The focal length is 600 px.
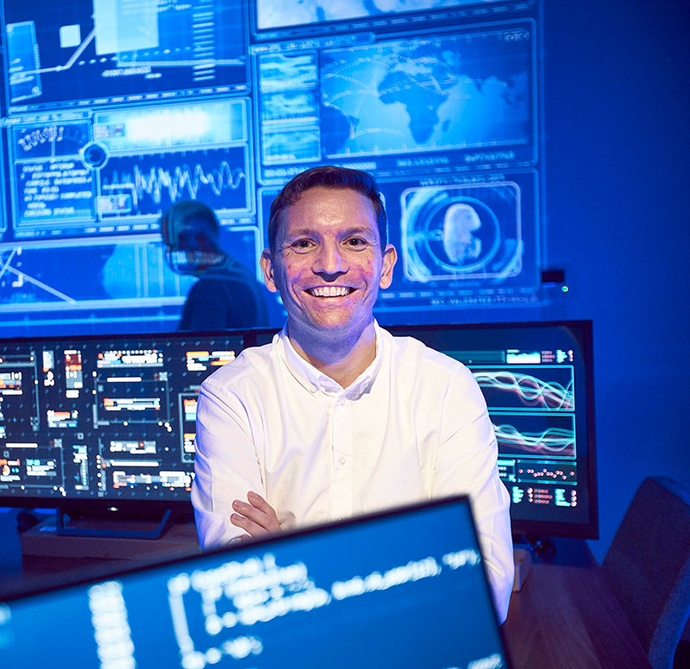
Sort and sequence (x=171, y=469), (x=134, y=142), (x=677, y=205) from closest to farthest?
(x=171, y=469), (x=677, y=205), (x=134, y=142)

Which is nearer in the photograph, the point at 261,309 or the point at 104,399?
the point at 104,399

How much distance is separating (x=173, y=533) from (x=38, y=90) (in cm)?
220

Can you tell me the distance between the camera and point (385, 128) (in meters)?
2.38

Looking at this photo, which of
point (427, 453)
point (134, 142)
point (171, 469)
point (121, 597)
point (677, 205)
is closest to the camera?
point (121, 597)

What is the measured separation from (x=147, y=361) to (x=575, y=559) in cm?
109

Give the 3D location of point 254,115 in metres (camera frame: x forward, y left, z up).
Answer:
(2.47, 0.38, 0.91)

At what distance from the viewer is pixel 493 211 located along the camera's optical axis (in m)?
2.32

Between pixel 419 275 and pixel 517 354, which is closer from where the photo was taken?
pixel 517 354

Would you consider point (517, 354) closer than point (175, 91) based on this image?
Yes

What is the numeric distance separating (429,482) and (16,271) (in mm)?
2362

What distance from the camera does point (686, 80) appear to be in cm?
217

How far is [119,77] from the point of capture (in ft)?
8.50

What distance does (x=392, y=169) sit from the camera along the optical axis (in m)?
2.39

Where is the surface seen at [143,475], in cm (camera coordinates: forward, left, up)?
(144, 49, -34)

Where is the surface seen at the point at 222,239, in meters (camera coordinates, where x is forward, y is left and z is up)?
(2.56, 0.52, 0.41)

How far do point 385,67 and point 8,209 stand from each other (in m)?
1.81

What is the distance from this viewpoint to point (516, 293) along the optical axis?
232 cm

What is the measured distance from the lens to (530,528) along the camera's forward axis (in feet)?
4.25

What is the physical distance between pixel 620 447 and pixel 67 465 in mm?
1925

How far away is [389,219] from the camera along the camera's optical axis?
2.41 m

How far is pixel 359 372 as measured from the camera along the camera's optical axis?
1245 millimetres

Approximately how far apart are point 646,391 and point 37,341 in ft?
6.74
